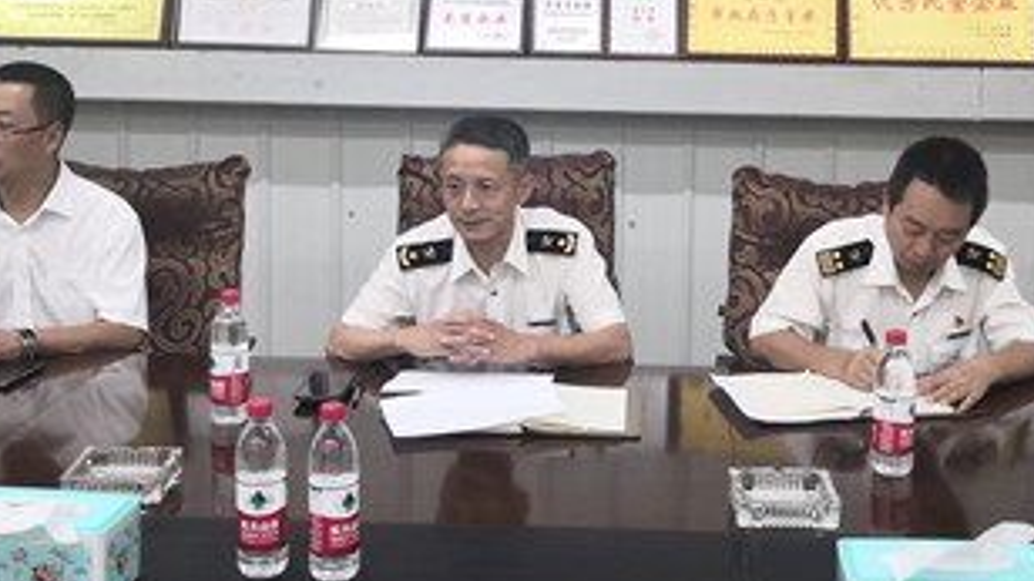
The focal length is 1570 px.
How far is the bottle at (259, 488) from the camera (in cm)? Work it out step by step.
Opposite edges: (260, 397), (262, 579)
True size ≈ 23.6 cm
Size in the image = √((262 − 260)² + (579 − 397)²) = 182 px
Distance = focal length × true size / size in the image = 1570 × 23.6 / 182 = 203.6 cm
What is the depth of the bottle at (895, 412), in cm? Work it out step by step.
Opposite edges: (898, 328), (888, 478)
True size ≈ 24.4 cm
Size in the image = √((898 − 888)² + (478 − 328)²) = 150 px
Distance = focal length × true size / size in the image = 1570 × 24.4 / 150 = 255.4 cm
